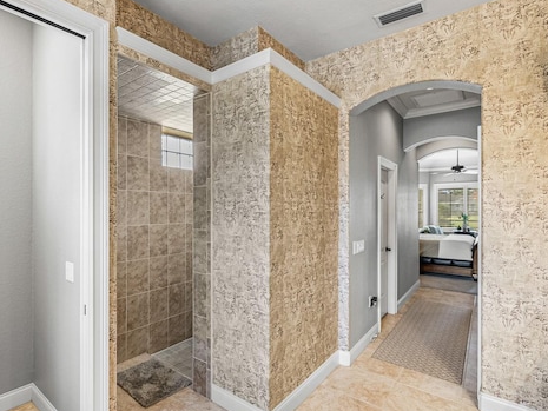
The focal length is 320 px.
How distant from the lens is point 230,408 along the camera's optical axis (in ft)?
7.39

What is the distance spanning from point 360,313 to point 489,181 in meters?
1.68

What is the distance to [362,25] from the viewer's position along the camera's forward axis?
2749 mm

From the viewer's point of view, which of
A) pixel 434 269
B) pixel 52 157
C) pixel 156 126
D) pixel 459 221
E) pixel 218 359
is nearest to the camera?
pixel 52 157

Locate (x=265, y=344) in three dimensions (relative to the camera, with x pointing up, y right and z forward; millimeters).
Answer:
(-933, -70, 2103)

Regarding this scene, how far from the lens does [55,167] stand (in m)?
1.91

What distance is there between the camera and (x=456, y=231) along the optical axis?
10488 millimetres

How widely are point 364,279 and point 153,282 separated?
2.26 metres

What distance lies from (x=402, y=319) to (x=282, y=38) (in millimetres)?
3720

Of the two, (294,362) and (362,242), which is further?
(362,242)

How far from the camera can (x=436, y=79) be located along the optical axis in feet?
9.04

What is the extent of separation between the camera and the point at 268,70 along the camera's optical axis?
2.14 metres

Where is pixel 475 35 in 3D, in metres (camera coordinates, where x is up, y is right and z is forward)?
(1.24, 1.46, 2.62)

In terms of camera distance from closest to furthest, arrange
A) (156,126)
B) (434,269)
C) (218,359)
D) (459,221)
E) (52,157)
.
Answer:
(52,157) → (218,359) → (156,126) → (434,269) → (459,221)

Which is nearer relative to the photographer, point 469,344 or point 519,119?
point 519,119

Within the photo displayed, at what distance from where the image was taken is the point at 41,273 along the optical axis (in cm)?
208

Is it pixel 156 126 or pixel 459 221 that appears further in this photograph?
pixel 459 221

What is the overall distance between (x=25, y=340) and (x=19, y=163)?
133 centimetres

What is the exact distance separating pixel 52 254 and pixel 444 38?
3320mm

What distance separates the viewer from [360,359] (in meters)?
3.21

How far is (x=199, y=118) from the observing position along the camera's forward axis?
97.0 inches

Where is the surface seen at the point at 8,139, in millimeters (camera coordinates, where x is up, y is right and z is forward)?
(474, -1917, 2095)

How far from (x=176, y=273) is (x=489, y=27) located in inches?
139
